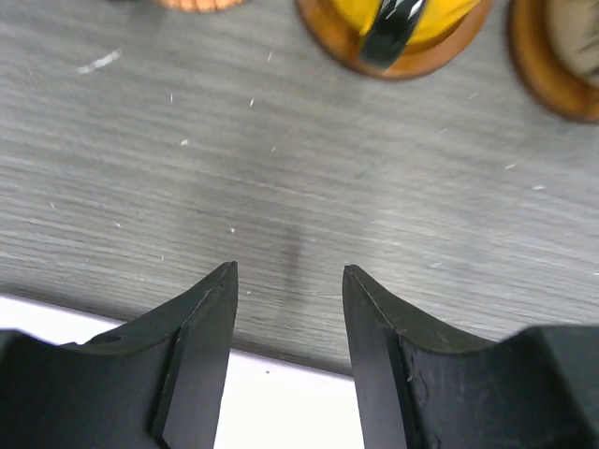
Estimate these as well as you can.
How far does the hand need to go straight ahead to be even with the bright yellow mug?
The gripper's remaining advance to be level with the bright yellow mug is 5.0 cm.

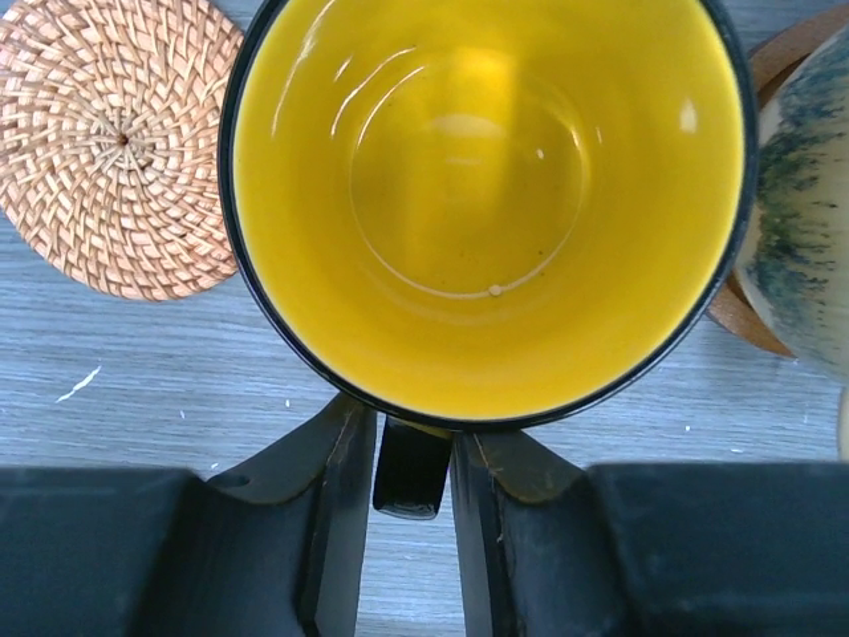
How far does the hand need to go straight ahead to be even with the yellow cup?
The gripper's remaining advance to be level with the yellow cup is 2.5 cm.

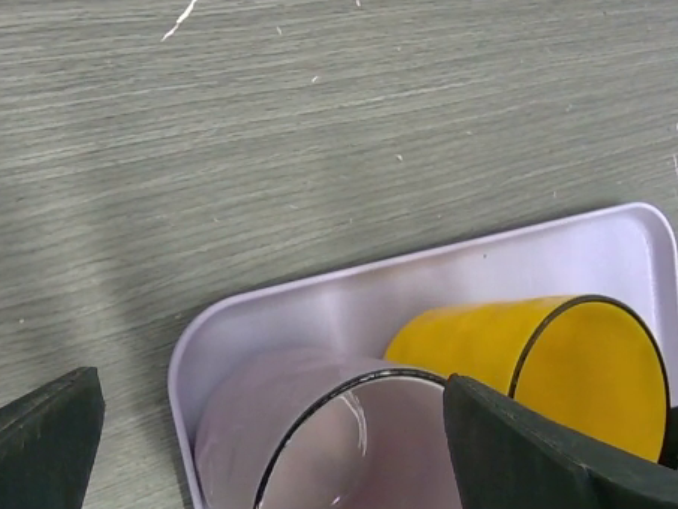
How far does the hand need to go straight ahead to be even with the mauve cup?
The gripper's remaining advance to be level with the mauve cup is 3.1 cm.

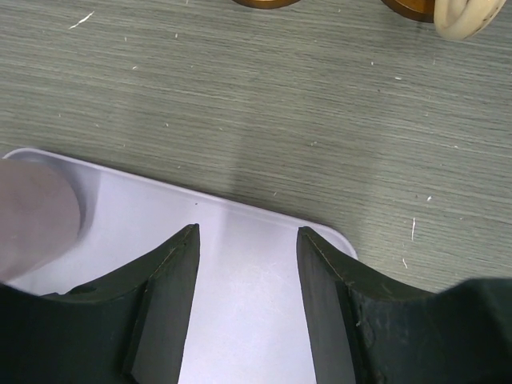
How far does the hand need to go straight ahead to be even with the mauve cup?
The gripper's remaining advance to be level with the mauve cup is 4.6 cm.

